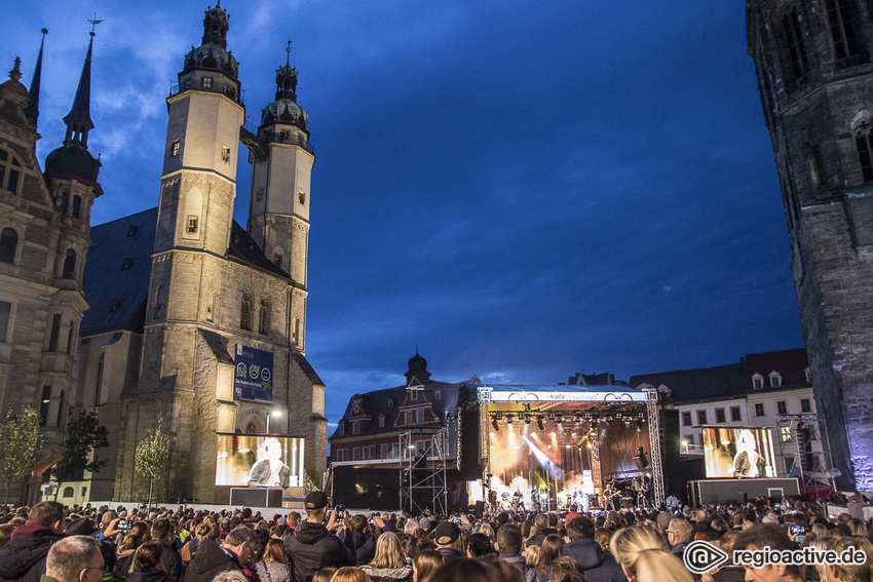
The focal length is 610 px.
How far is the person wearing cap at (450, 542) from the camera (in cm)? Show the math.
Edge pixels: (444, 521), (453, 560)
Actual span ~ 33.5 cm
Span in the image = sqrt((453 - 444)**2 + (560 - 521)**2) = 40 px
Distance = focal length * actual span / span in the image = 610 * 33.5 / 40 = 510.9 cm
